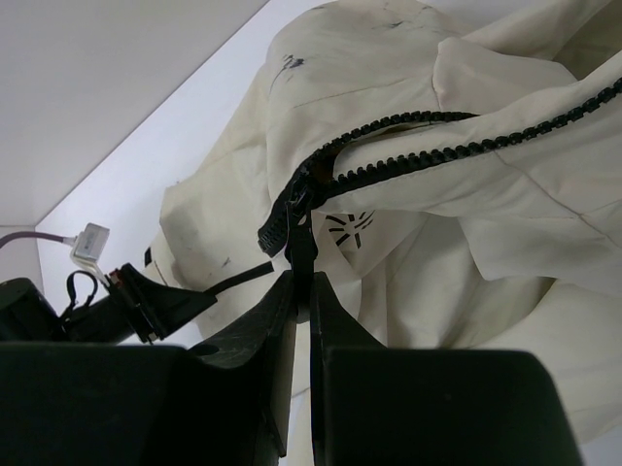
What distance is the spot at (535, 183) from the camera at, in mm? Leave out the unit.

195

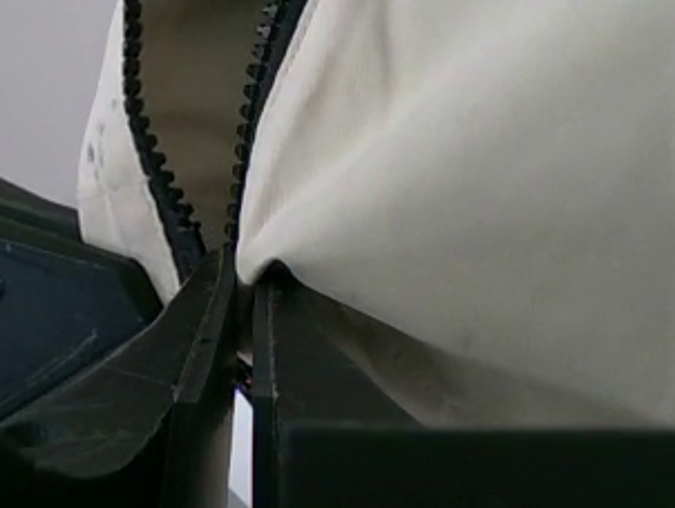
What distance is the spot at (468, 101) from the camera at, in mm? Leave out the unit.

136

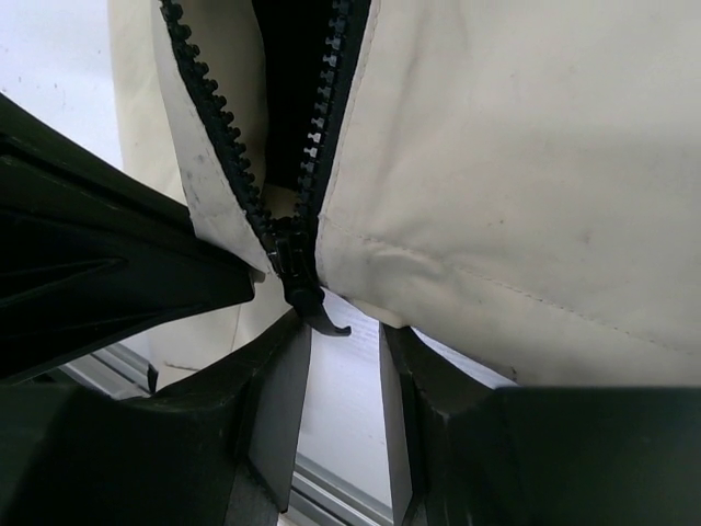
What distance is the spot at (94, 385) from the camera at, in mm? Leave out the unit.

307

